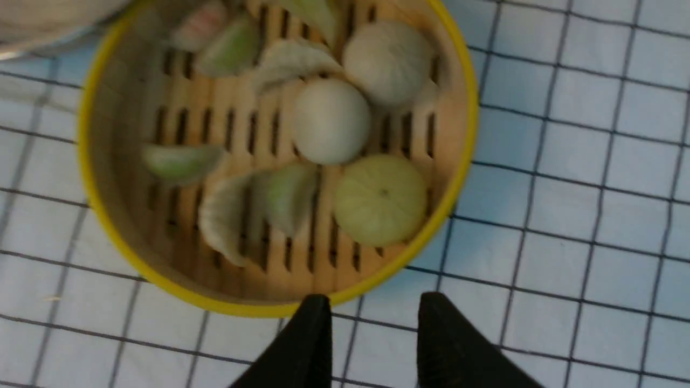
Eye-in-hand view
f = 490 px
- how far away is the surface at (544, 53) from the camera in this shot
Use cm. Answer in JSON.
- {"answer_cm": 34.2}
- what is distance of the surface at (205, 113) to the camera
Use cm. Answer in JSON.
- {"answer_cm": 31.6}
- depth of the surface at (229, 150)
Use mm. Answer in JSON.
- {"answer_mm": 311}
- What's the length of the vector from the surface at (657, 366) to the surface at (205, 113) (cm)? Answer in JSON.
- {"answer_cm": 32.9}
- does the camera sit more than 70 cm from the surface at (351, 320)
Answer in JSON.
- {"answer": false}
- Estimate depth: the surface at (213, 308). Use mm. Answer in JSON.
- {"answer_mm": 262}
